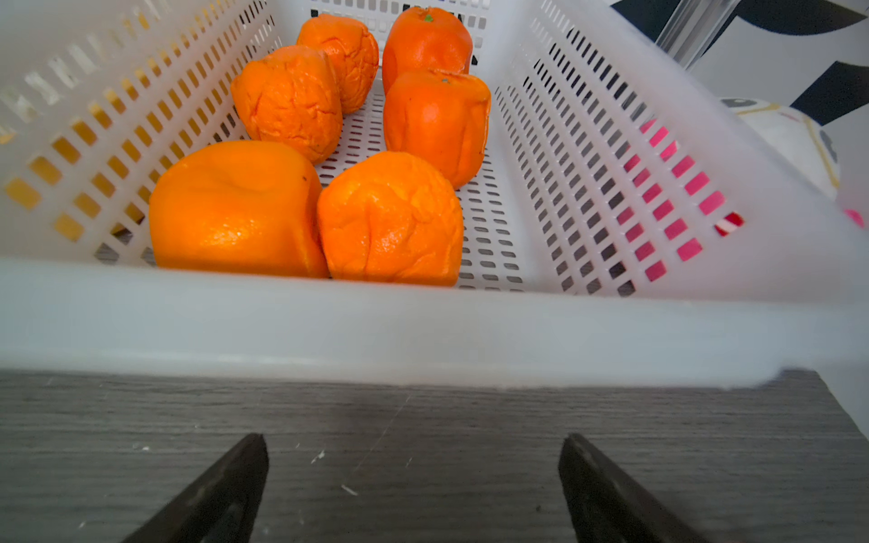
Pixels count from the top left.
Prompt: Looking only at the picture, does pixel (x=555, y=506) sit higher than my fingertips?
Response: No.

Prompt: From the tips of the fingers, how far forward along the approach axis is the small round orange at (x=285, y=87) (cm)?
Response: 13.2 cm.

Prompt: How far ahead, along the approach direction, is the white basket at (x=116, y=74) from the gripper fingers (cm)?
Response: 9.1 cm.

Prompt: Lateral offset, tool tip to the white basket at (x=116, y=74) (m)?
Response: 0.133 m left.

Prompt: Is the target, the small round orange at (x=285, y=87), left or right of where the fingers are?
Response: Left.

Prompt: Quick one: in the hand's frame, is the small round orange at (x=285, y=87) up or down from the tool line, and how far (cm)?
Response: 9.9 cm up.

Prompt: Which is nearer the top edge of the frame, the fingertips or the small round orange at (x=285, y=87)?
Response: The small round orange at (x=285, y=87).

